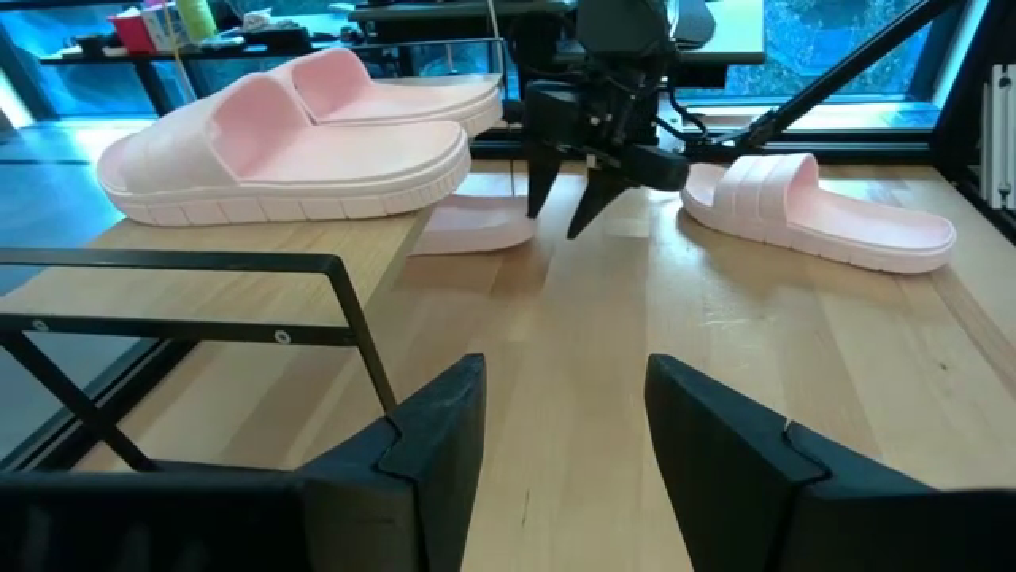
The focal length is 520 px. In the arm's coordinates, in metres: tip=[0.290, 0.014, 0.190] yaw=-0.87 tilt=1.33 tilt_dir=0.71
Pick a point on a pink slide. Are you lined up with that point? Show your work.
Pink slide: at (234, 161)
Spot straight below the gripper: below the image
Error right in the image: about -0.170 m
Error up in the image: about 0.203 m
Image right, in the arm's axes = (cos(yaw), sin(yaw)) = (cos(-0.87), sin(-0.87)) = (0.645, -0.764)
Image up, in the arm's axes = (-sin(yaw), cos(yaw)) = (0.764, 0.645)
Move = error right * image right + error up * image up = -0.170 * (0.645, -0.764) + 0.203 * (0.764, 0.645) = (0.045, 0.261) m
Goal = tip + move = (0.290, 0.014) + (0.045, 0.261) = (0.335, 0.275) m
Distance to move = sqrt(0.045^2 + 0.261^2) = 0.265 m
Lined up (within 0.02 m)? 0.265 >= 0.02, so no
